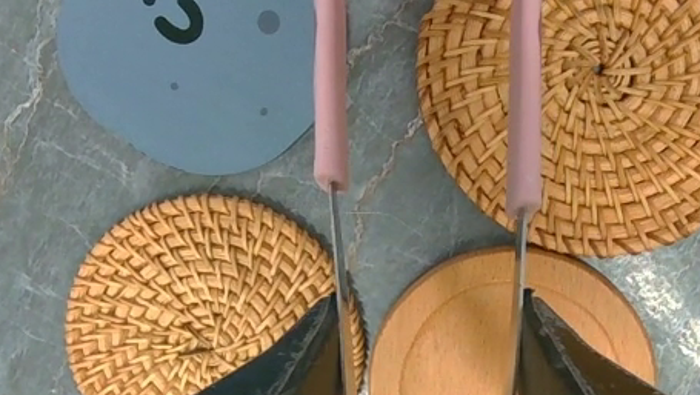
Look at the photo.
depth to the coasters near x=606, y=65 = 18.6 cm
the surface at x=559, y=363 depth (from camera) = 9.7 cm
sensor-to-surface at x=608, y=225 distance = 19.1 cm
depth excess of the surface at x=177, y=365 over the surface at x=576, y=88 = 3.7 cm
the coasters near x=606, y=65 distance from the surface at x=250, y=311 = 13.3 cm
